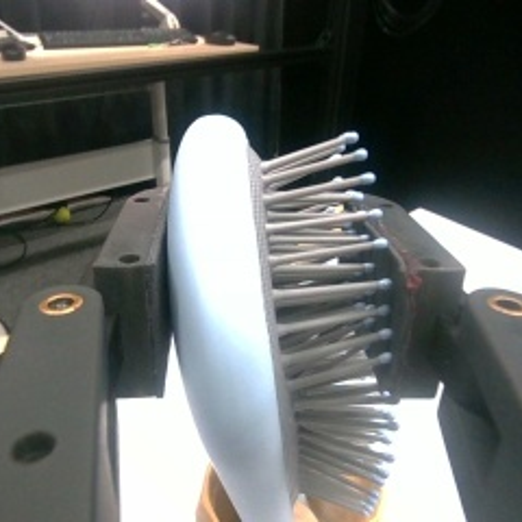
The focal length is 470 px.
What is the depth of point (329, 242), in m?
0.10
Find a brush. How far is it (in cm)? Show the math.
Location: (240, 225)
Edge pixels: (175, 323), (388, 309)
Size in the image = √((388 - 175)² + (323 - 309)²) = 213 px
True size ≈ 4.1 cm
Depth = focal length · true size / size in the image = 470 · 4.1 / 213 = 9.0 cm
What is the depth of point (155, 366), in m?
0.09
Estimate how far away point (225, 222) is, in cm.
8.5
